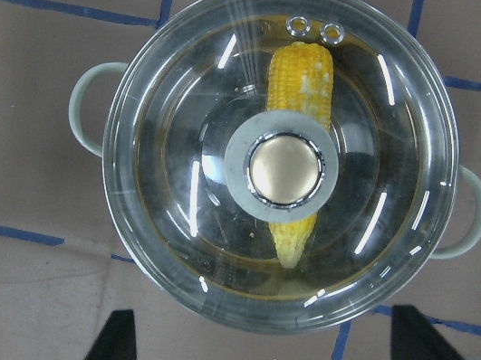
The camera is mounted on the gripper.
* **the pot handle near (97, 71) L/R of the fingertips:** Left
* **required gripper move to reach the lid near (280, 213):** 1.8 centimetres right, 1.8 centimetres up, 9.5 centimetres forward
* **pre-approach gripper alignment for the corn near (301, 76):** 4.2 centimetres right, 10.6 centimetres up
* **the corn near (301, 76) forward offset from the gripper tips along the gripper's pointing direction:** 17.3 centimetres
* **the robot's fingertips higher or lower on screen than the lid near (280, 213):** Lower
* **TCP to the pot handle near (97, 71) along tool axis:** 15.3 centimetres
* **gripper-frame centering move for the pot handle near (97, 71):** 10.6 centimetres left, 10.8 centimetres up
